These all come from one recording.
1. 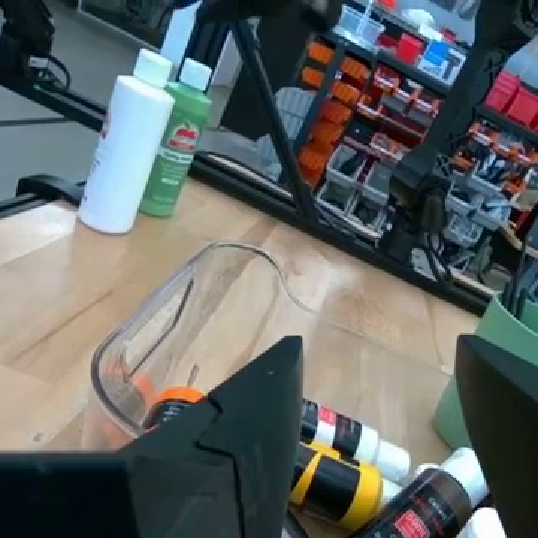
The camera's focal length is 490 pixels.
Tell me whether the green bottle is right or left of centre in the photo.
Left.
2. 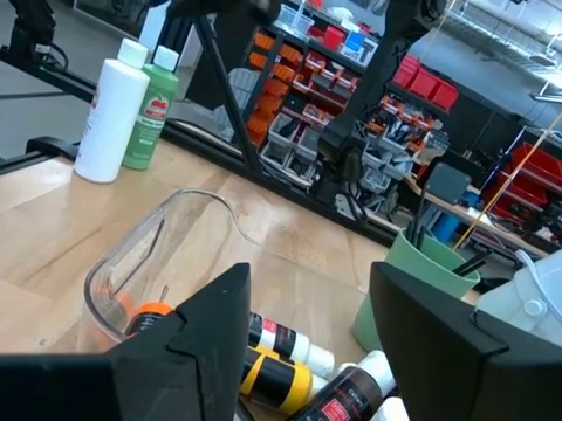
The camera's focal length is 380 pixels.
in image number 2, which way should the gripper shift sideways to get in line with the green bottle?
Left.
